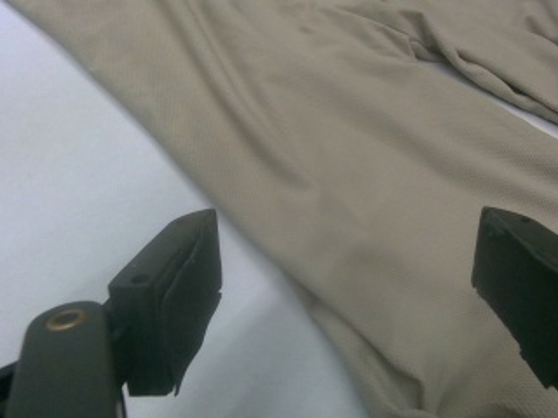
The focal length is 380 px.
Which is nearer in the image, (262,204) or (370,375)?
(370,375)

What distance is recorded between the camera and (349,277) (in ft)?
0.47

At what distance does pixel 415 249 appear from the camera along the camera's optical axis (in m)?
0.15

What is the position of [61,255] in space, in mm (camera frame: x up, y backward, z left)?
(-17, -148, 80)

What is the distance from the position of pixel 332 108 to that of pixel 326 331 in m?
0.11

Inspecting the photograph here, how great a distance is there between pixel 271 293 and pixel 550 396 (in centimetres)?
9.2

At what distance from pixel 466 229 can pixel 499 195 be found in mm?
26

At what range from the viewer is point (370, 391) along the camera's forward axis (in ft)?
0.40

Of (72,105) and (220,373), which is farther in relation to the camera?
(72,105)

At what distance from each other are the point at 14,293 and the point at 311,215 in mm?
111

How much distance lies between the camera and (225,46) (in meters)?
0.21

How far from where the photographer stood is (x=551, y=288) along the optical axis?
6.7 centimetres

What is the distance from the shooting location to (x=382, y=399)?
0.12 metres

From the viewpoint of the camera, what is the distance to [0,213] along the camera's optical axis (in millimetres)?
156

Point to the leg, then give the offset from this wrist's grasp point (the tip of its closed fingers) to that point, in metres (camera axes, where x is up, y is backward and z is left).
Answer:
(394, 216), offset (0.004, -0.046, -0.030)

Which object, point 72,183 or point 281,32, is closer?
point 72,183

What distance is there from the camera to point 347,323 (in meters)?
0.14

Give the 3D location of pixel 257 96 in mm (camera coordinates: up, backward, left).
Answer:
(57, -194, 11)
